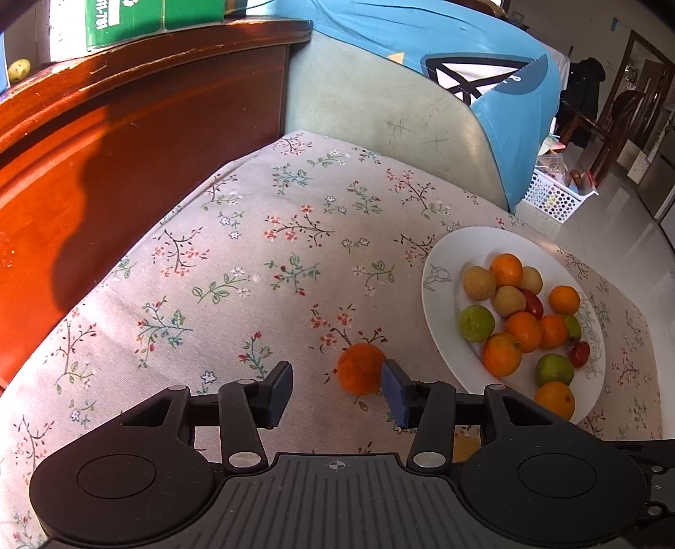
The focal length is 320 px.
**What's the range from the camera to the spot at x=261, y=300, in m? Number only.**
0.228

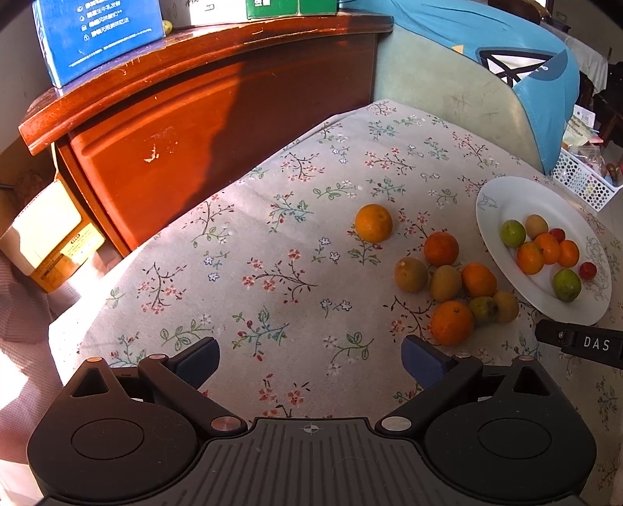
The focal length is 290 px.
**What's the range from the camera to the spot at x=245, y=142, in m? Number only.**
0.307

